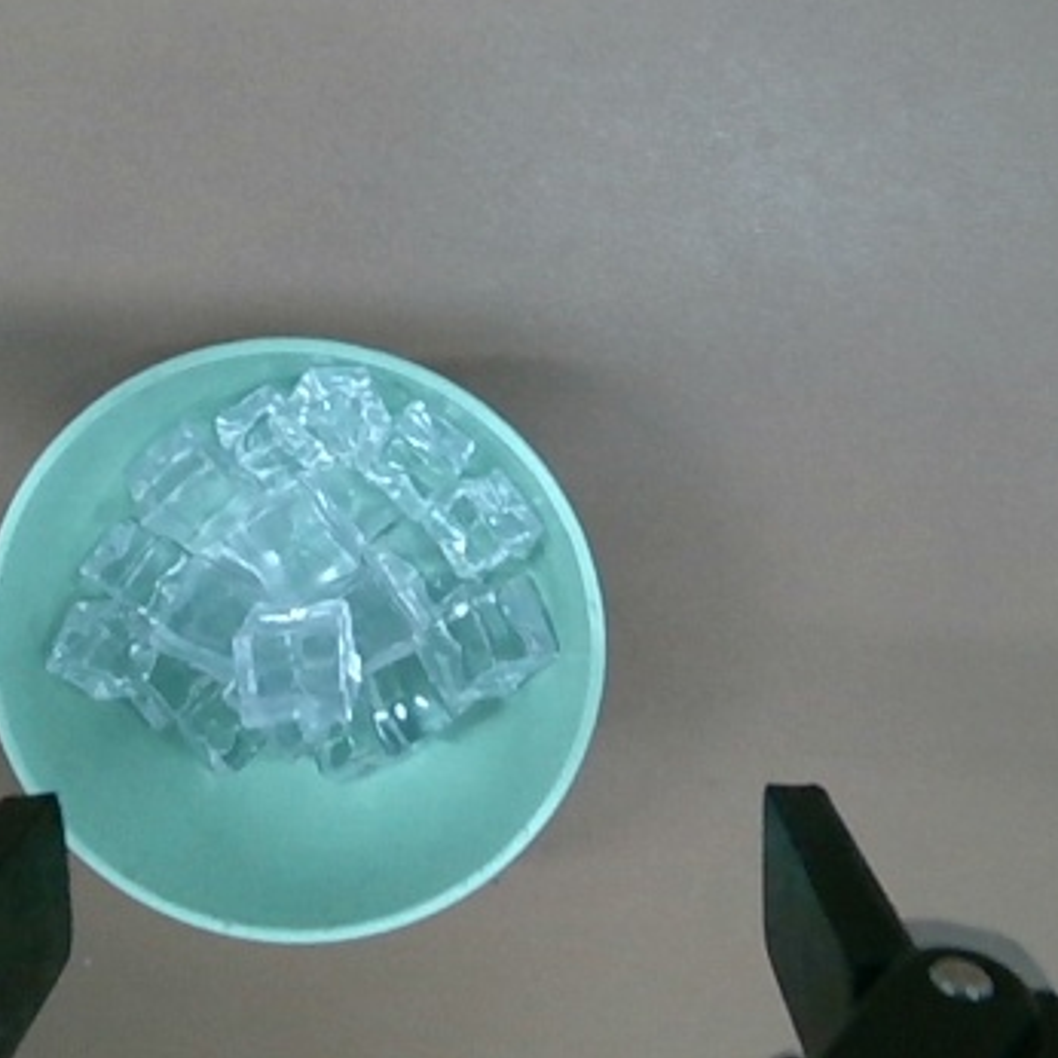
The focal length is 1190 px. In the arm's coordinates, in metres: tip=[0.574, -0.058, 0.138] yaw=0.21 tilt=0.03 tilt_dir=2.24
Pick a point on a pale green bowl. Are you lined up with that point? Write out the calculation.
Pale green bowl: pixel (273, 851)
Where the gripper would land: (448, 591)
Error right in the image ≈ -0.042 m
Error up in the image ≈ -0.062 m
Image right, in the arm's axes = (cos(yaw), sin(yaw)) = (cos(0.21), sin(0.21)) = (0.978, 0.208)
Image up, in the arm's axes = (-sin(yaw), cos(yaw)) = (-0.208, 0.978)
Move = error right · image right + error up · image up = -0.042 · (0.978, 0.208) + (-0.062) · (-0.208, 0.978) = (-0.028, -0.069) m
Goal = tip + move = (0.574, -0.058) + (-0.028, -0.069) = (0.546, -0.127) m
Distance to move = √((-0.028)² + (-0.069)²) = 0.074 m
Lined up (within 0.02 m)? 0.074 ≥ 0.02, so no
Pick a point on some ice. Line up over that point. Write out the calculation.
Ice: pixel (298, 674)
Where the gripper would land: (448, 591)
Error right in the image ≈ -0.036 m
Error up in the image ≈ -0.021 m
Image right, in the arm's axes = (cos(yaw), sin(yaw)) = (cos(0.21), sin(0.21)) = (0.978, 0.208)
Image up, in the arm's axes = (-sin(yaw), cos(yaw)) = (-0.208, 0.978)
Move = error right · image right + error up · image up = -0.036 · (0.978, 0.208) + (-0.021) · (-0.208, 0.978) = (-0.031, -0.028) m
Goal = tip + move = (0.574, -0.058) + (-0.031, -0.028) = (0.543, -0.086) m
Distance to move = √((-0.031)² + (-0.028)²) = 0.042 m
Already lined up (within 0.02 m)? 0.042 ≥ 0.02, so no
